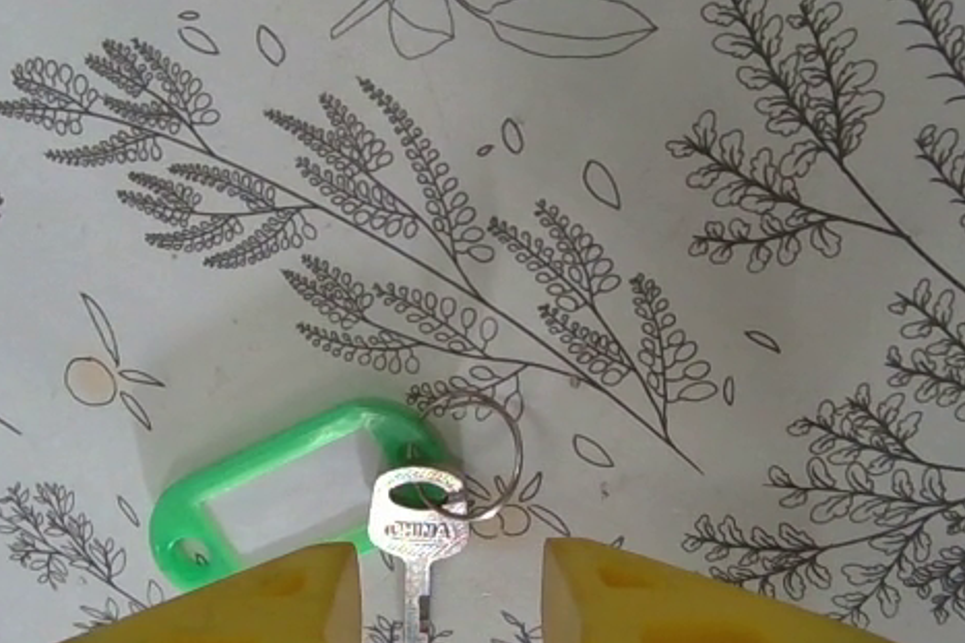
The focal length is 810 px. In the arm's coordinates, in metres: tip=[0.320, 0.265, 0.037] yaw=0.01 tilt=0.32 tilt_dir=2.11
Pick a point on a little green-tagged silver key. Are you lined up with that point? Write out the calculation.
Little green-tagged silver key: pixel (410, 538)
Where the gripper would land: (476, 497)
Gap right in the image ≈ -0.010 m
Gap up in the image ≈ -0.006 m
Image right, in the arm's axes = (cos(yaw), sin(yaw)) = (cos(0.01), sin(0.01)) = (1.000, 0.010)
Image up, in the arm's axes = (-sin(yaw), cos(yaw)) = (-0.010, 1.000)
Move = gap right · image right + gap up · image up = -0.010 · (1.000, 0.010) + (-0.006) · (-0.010, 1.000) = (-0.010, -0.006) m
Goal = tip + move = (0.320, 0.265) + (-0.010, -0.006) = (0.310, 0.259) m
Length of the move = √((-0.010)² + (-0.006)²) = 0.012 m
Lined up (within 0.02 m)? 0.012 < 0.02, so yes
